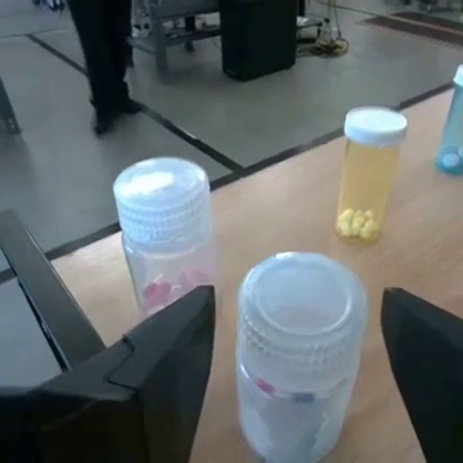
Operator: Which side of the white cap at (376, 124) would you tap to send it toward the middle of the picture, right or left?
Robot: right
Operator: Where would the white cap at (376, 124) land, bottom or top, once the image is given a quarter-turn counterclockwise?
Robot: top
